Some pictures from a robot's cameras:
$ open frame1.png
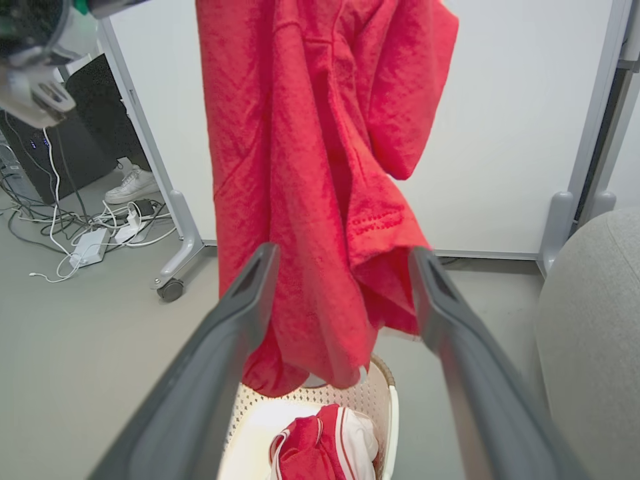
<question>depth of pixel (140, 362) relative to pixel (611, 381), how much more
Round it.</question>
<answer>roughly 48 centimetres</answer>
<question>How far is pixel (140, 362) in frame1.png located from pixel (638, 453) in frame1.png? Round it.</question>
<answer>roughly 84 centimetres</answer>
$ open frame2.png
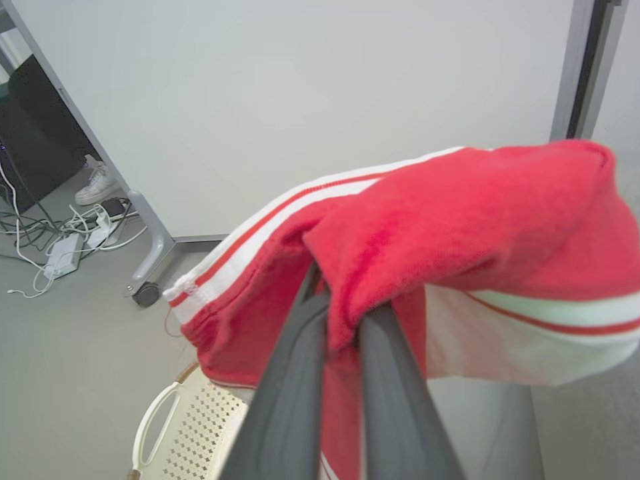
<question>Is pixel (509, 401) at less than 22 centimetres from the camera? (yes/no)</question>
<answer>no</answer>
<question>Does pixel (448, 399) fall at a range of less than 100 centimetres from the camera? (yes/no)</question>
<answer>yes</answer>
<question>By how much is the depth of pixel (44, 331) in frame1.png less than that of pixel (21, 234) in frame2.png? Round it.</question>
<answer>53 centimetres</answer>
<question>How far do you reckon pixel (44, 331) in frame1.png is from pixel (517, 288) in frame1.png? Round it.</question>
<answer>roughly 122 centimetres</answer>
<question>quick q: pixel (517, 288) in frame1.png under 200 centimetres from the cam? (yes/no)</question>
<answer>yes</answer>
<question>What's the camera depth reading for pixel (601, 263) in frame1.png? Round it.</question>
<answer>roughly 35 centimetres</answer>
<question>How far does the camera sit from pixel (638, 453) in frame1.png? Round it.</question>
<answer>roughly 22 centimetres</answer>
